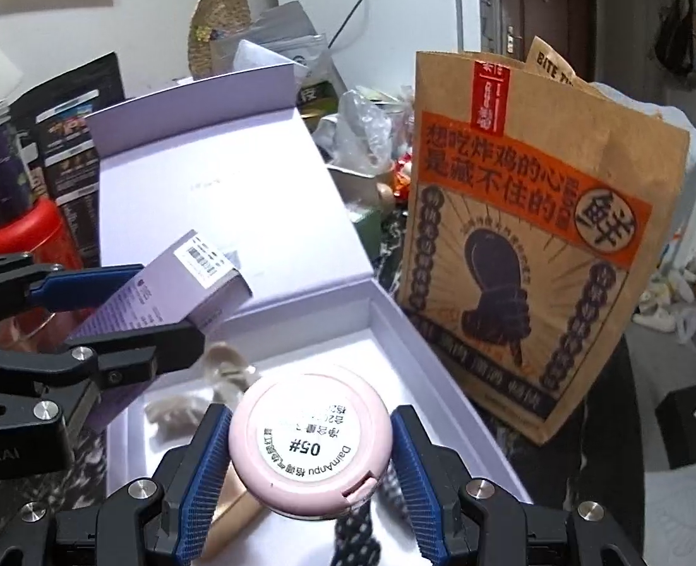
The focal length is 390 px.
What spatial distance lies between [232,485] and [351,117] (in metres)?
0.402

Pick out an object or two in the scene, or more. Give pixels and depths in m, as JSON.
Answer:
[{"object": "white fridge", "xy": [402, 6], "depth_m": 0.744}, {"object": "round pink compact", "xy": [311, 448], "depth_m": 0.099}, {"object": "brown paper bag", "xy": [535, 258], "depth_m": 0.201}, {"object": "gift box tray", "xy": [421, 359], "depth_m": 0.264}]

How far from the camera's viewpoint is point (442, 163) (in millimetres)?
218

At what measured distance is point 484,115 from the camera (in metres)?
0.183

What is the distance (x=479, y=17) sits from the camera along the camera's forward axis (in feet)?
2.348

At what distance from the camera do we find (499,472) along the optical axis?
18.7 centimetres

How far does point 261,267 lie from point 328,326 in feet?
0.247

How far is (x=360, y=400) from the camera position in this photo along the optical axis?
0.357 ft

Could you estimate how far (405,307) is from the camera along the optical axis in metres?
0.296

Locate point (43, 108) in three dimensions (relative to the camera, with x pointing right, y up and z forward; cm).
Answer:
(-32.8, 20.4, 29.9)

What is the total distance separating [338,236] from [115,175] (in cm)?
23.4

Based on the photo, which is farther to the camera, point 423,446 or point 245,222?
point 245,222

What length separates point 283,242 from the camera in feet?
1.045

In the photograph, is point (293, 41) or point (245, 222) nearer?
point (245, 222)

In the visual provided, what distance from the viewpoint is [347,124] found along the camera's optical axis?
1.423 feet

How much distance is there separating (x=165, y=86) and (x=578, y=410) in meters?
0.841

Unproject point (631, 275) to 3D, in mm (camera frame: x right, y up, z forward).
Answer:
(144, 6, 159)
